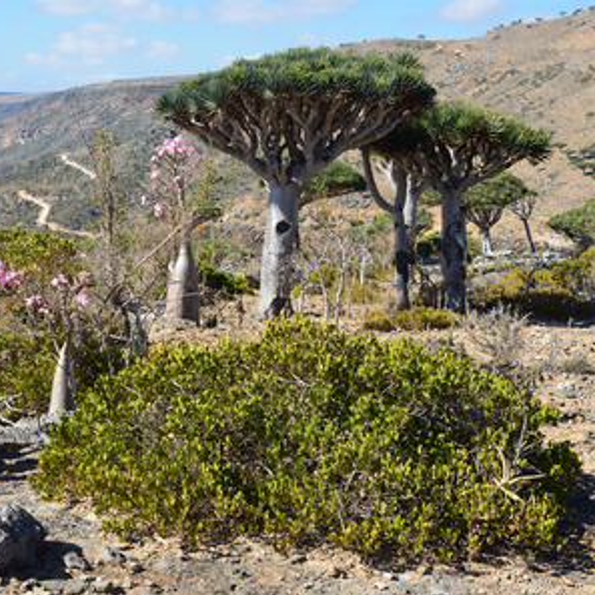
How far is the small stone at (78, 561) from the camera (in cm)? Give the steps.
Opposite edges: (62, 561), (90, 564)
Physical size ≈ 14.6 cm
Apparent size = √((90 - 62)² + (564 - 561)²) = 28 px
Focal length ≈ 680 px
Depth = focal length · physical size / apparent size = 680 · 14.6 / 28 = 354.6 cm
